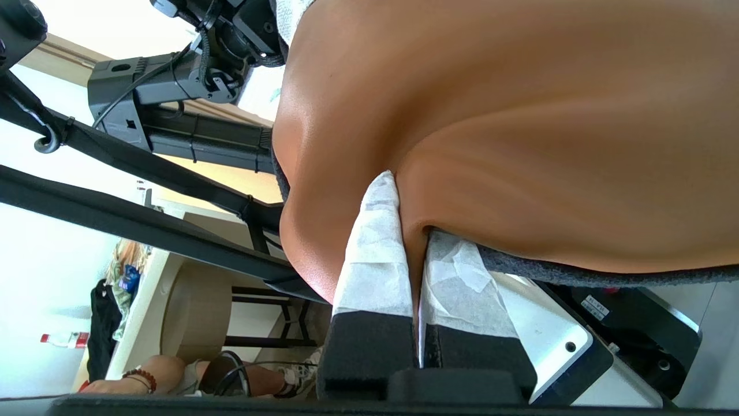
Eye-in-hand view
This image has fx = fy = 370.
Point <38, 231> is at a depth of 144.2cm.
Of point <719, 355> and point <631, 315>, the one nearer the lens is point <719, 355>.
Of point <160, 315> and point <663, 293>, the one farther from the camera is point <160, 315>.
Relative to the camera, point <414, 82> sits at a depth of 15.9cm.
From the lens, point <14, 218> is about 140.1cm away.
